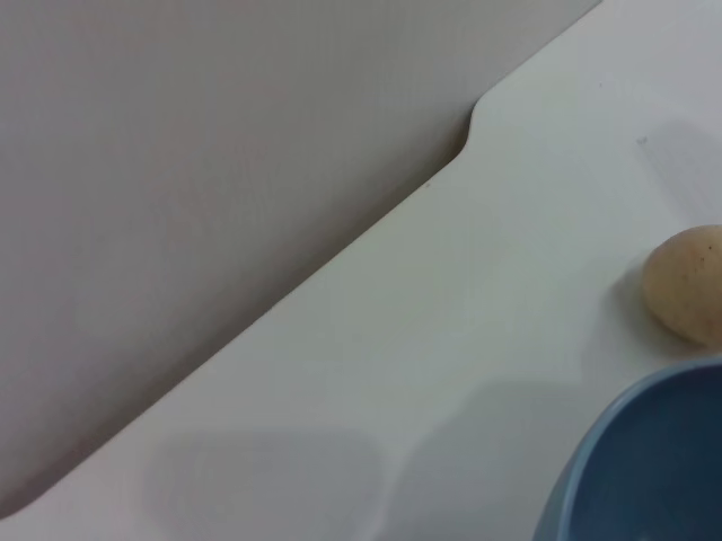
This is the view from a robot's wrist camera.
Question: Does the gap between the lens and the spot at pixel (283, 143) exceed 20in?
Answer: No

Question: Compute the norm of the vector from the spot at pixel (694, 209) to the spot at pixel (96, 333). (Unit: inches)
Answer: It comes to 13.0in.

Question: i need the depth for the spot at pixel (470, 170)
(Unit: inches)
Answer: Roughly 16.6in from the viewpoint.

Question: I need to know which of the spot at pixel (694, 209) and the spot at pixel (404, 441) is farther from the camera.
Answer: The spot at pixel (694, 209) is the more distant one.

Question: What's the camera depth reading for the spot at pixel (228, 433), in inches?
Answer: I'd estimate 12.9in.

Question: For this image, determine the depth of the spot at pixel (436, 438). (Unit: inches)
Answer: Estimated at 12.7in.

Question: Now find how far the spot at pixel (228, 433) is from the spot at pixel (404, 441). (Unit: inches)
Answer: 3.3in or so.

